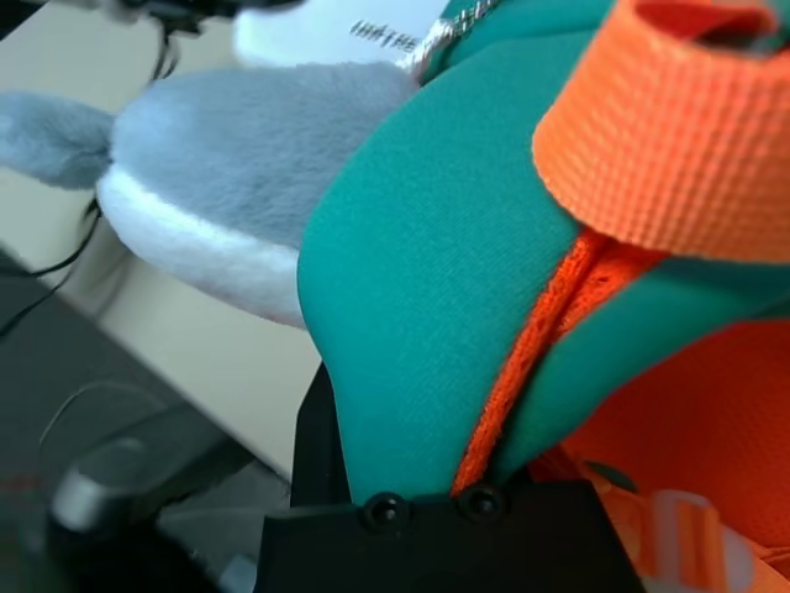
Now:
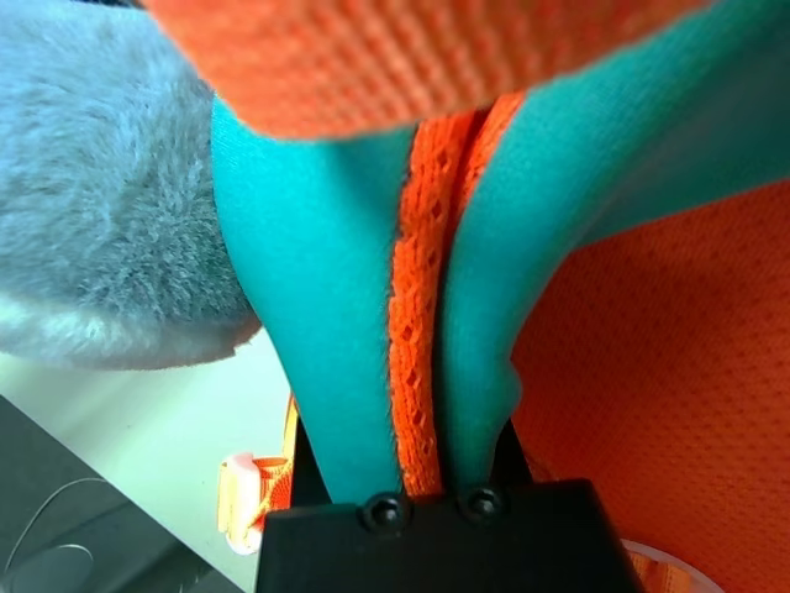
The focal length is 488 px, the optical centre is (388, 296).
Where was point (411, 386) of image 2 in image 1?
[522, 367]
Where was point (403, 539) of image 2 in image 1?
on the gripper
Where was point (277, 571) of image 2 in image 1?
on the gripper
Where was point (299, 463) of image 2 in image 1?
on the gripper
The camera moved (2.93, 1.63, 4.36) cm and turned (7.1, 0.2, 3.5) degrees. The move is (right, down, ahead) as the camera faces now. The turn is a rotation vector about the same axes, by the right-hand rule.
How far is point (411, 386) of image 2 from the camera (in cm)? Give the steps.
Match in image 1: (522, 367)
Lens distortion: small
Corrected for the turn = (522, 367) rotated by (-7.1, -0.2, -3.5) degrees = (530, 421)
Disparity in x = 530 - 411 = 119 px
Pixels from centre = 530 - 388 = 142 px
Depth = (focal length · move right - pixels from centre · move ahead) / disparity = (488 · 2.93 - 142 · 4.36) / 119 = (1429.84 - 619.12) / 119 = 810.72 / 119 = 6.8 cm
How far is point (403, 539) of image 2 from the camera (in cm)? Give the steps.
Match in image 1: it moves with the camera, so can't triangulate
Estimated depth ≈ 6.6 cm
